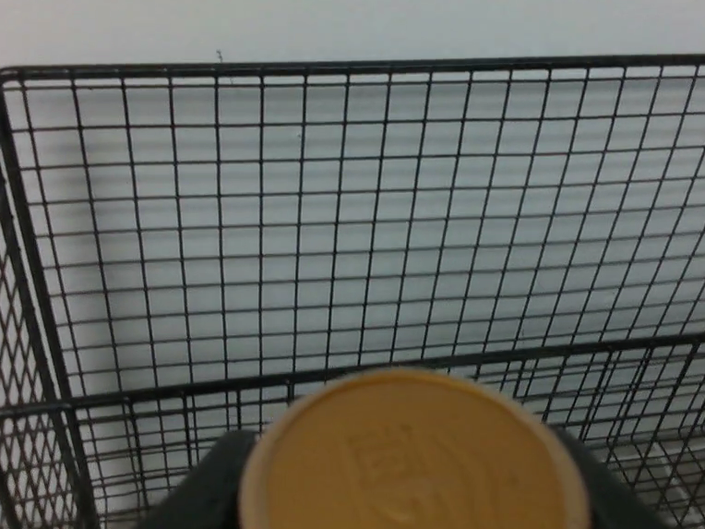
the surface at (495,301) z distance from camera = 38.6 centimeters.
the surface at (355,507) / the surface at (495,301) distance = 31.5 centimeters.
range to the surface at (355,507) = 7.7 centimeters.
distance camera to the surface at (629,528) = 8.5 centimeters.
the surface at (431,87) observed depth = 30.6 centimeters.
the surface at (462,213) depth estimate = 35.1 centimeters.
the surface at (400,438) depth (from camera) = 8.5 centimeters.
the surface at (412,509) depth value = 7.7 centimeters.
